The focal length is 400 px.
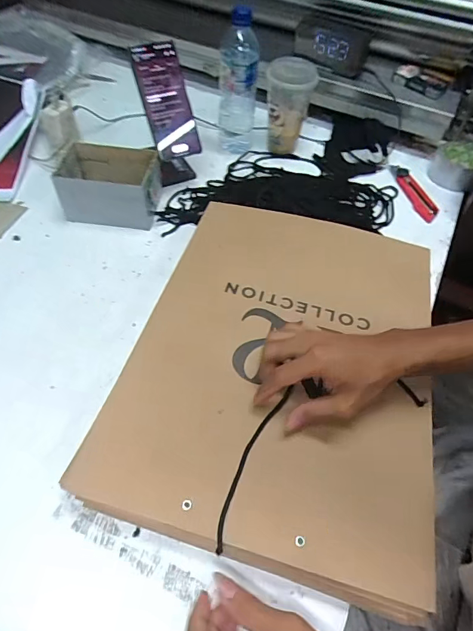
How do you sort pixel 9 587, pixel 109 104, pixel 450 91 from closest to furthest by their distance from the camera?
pixel 9 587 → pixel 450 91 → pixel 109 104

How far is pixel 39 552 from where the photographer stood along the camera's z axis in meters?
0.373

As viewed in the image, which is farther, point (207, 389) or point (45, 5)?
point (45, 5)

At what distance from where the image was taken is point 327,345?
14.61 inches

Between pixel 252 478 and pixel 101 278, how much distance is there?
0.359m

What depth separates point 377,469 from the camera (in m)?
0.376

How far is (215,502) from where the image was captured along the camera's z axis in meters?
0.363

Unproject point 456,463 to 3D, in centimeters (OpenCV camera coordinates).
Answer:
(25.9, 17.4, 46.4)

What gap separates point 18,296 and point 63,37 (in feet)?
2.626

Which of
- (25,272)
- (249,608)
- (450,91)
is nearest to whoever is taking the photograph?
(249,608)

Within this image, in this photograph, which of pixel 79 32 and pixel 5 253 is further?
pixel 79 32

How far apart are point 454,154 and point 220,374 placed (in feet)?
2.153

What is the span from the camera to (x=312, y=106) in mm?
816

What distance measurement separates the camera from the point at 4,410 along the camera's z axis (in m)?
0.451

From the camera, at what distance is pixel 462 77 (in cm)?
75.1

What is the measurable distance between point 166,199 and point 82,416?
1.261 feet

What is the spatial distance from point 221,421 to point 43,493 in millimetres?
193

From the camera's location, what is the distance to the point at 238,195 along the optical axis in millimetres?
683

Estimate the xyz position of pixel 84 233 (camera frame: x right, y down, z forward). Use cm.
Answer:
(-23.9, -12.9, 62.2)

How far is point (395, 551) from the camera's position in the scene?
34.0 cm

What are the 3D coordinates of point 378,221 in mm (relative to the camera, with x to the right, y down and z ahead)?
(243, -159, 674)

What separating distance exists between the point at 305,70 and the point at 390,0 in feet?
0.853

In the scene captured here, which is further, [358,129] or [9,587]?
[358,129]
